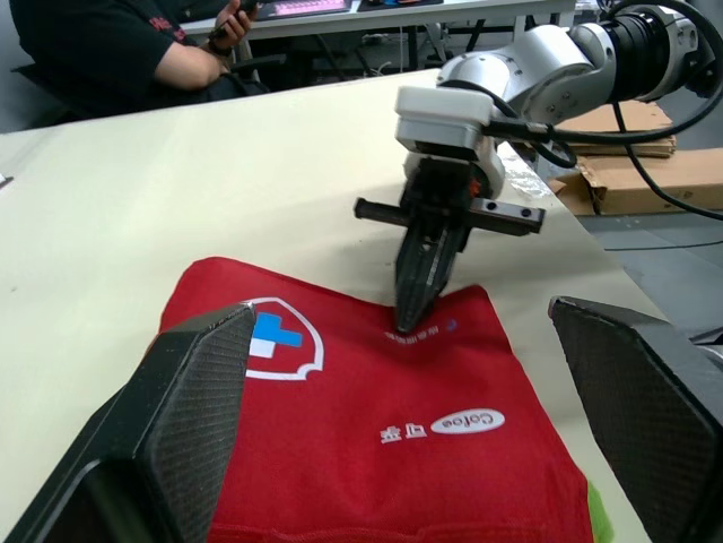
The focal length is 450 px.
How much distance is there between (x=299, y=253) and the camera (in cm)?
34.2

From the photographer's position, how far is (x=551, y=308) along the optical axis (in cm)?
11.1

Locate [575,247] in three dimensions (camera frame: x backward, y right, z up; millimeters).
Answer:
(-321, 155, 20)

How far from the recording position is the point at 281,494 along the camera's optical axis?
0.547 feet

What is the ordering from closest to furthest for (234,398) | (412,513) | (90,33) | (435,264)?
(234,398)
(412,513)
(435,264)
(90,33)

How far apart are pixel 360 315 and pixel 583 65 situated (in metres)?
0.21

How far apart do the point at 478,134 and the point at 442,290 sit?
9.6cm

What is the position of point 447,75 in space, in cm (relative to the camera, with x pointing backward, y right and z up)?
(-29.3, 5.6, 13.4)

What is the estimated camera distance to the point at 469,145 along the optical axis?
0.21 metres

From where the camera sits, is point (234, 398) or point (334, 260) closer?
point (234, 398)

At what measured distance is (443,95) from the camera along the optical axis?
0.21 meters

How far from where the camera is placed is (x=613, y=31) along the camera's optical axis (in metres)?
0.29

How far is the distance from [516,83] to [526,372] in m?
0.19

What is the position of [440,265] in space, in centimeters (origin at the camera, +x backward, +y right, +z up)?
(-26.5, 4.5, 0.5)

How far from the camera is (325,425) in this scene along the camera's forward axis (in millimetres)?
198

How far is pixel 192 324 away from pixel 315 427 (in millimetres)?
131

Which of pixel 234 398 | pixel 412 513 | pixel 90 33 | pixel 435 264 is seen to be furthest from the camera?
pixel 90 33

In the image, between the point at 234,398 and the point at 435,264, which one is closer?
the point at 234,398

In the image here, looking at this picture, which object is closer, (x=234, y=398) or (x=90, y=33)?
(x=234, y=398)

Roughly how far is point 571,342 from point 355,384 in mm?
142

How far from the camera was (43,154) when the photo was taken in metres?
0.58

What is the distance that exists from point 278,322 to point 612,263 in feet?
0.76

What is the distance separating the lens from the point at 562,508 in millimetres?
160
